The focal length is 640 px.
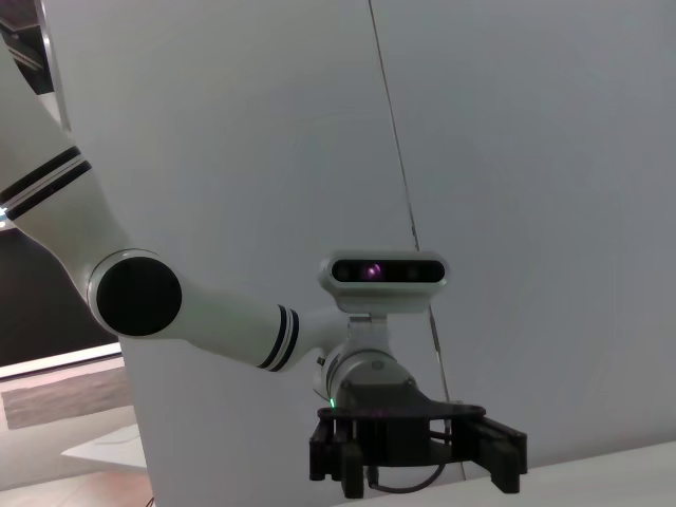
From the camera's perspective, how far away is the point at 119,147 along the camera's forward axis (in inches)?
31.28

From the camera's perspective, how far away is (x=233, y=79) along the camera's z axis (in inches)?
31.20

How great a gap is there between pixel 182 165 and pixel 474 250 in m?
0.377

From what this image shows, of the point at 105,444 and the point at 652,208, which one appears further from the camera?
the point at 105,444

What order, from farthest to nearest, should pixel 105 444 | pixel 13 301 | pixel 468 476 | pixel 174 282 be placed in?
pixel 13 301 > pixel 105 444 > pixel 468 476 > pixel 174 282

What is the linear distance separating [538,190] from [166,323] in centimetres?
49.8

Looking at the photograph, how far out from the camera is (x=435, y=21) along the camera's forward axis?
78.5cm

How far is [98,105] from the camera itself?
79.3cm

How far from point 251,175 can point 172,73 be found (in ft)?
0.518

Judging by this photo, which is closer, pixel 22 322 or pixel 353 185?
pixel 353 185

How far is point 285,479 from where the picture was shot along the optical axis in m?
0.800

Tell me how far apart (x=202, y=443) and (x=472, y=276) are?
0.396 meters

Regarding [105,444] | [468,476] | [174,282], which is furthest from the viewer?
[105,444]

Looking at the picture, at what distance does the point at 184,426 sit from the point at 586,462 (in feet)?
1.598

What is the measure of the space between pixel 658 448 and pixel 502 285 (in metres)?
0.262

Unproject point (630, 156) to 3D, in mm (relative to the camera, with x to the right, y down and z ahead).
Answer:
(345, -119, 782)

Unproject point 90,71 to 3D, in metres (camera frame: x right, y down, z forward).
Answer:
(-0.313, -0.226, 0.793)

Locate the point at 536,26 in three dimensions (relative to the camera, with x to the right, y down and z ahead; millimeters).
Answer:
(231, -276, 781)

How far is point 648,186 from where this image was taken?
2.566 feet

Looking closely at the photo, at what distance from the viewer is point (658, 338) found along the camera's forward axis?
789 mm

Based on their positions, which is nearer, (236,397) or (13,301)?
(236,397)

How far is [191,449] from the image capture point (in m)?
0.803

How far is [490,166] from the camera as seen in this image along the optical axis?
0.788 meters
